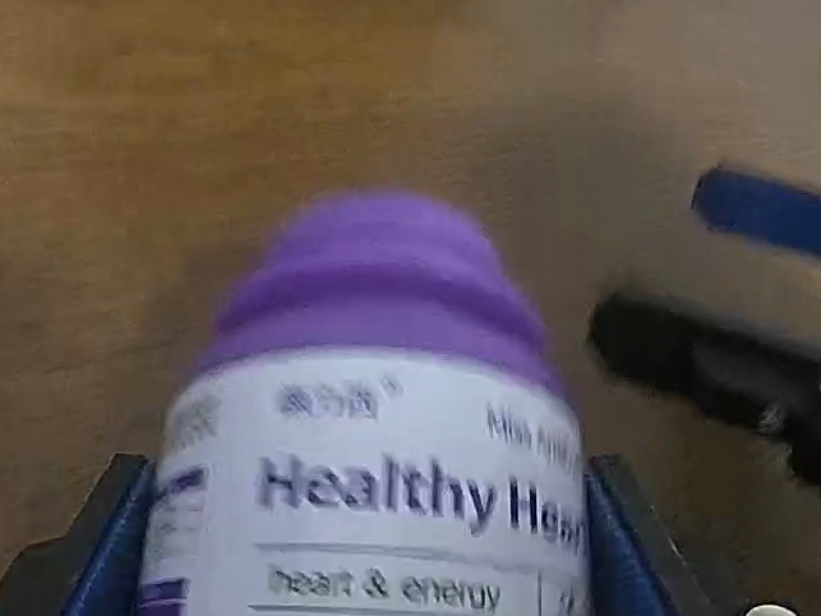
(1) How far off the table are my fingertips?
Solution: 2.0 cm
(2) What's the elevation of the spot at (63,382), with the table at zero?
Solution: 0.0 cm
